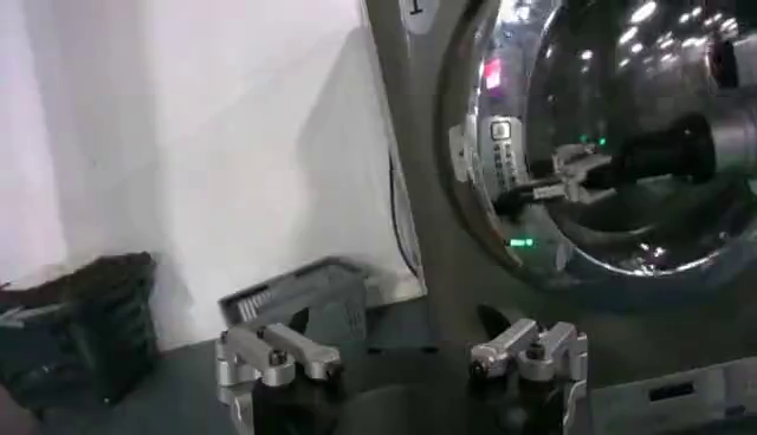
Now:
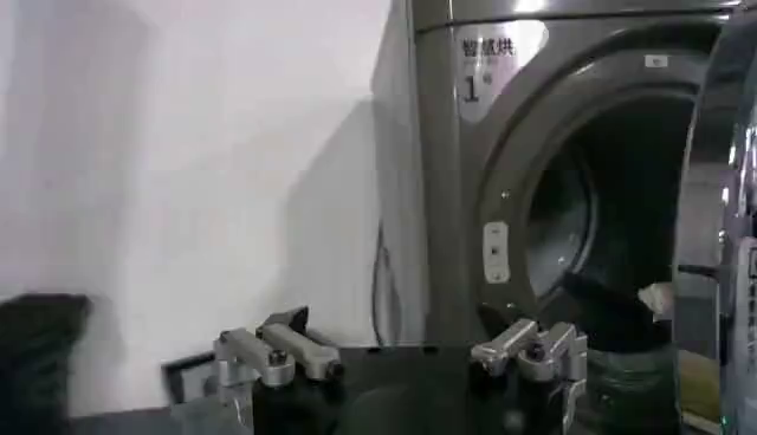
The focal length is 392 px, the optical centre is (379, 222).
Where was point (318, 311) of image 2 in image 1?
[345, 238]
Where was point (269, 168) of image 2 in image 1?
[280, 109]
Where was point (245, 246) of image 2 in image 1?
[271, 187]
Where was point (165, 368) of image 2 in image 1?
[222, 302]
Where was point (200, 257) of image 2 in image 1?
[234, 203]
